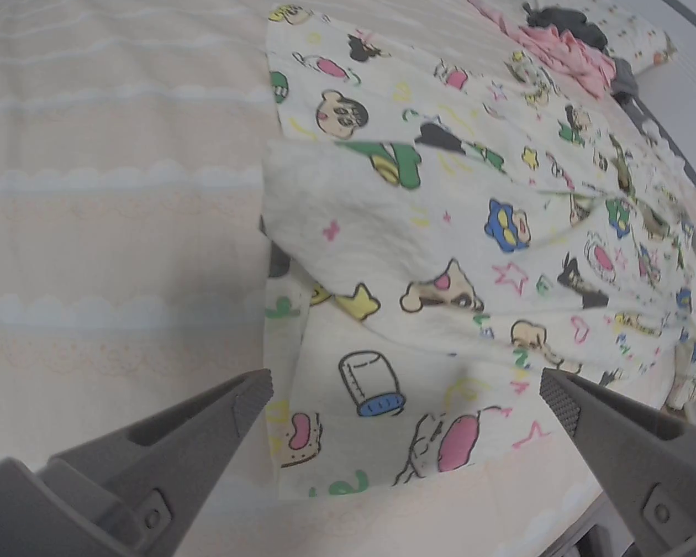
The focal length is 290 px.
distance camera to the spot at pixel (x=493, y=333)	0.144 m
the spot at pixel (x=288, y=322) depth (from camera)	0.126 m
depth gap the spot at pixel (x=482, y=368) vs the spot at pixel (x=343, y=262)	0.027 m
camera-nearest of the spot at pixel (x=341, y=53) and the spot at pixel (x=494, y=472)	The spot at pixel (x=494, y=472)
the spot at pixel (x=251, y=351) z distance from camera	0.125 m
